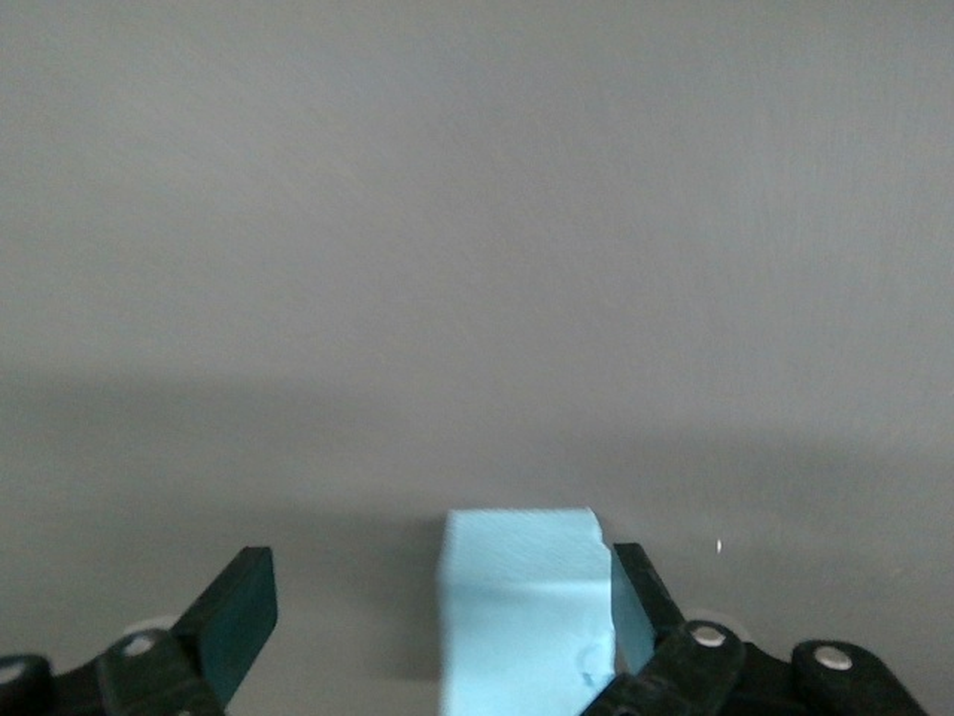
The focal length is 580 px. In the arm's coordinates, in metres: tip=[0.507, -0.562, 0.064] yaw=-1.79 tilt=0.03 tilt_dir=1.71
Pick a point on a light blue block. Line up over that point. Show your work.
Light blue block: at (522, 575)
Spot straight below the gripper: (461, 494)
Error right in the image ≈ 0.023 m
Error up in the image ≈ -0.020 m
Image right, in the arm's axes = (cos(yaw), sin(yaw)) = (cos(-1.79), sin(-1.79)) = (-0.217, -0.976)
Image up, in the arm's axes = (-sin(yaw), cos(yaw)) = (0.976, -0.217)
Move = error right * image right + error up * image up = 0.023 * (-0.217, -0.976) + (-0.020) * (0.976, -0.217) = (-0.025, -0.018) m
Goal = tip + move = (0.507, -0.562) + (-0.025, -0.018) = (0.482, -0.580) m
Length of the move = sqrt((-0.025)^2 + (-0.018)^2) = 0.031 m
Lined up to begin with (within 0.02 m)? 0.031 >= 0.02, so no
